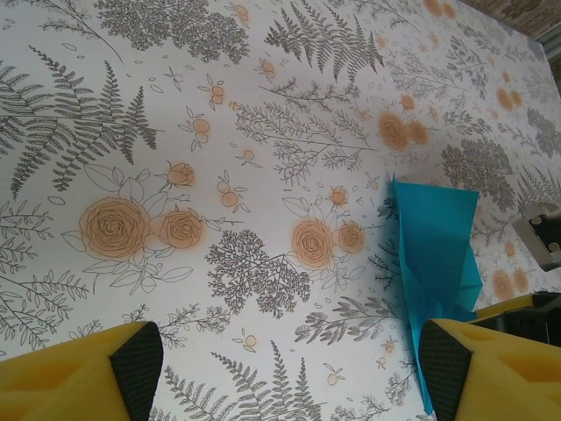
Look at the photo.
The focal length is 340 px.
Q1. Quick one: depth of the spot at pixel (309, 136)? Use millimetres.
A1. 312

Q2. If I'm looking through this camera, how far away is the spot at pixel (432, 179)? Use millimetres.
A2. 383

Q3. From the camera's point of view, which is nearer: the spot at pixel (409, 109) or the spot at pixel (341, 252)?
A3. spot at pixel (341, 252)

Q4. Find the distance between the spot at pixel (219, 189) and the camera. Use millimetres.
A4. 255

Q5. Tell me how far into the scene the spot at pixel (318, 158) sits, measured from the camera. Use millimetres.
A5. 310

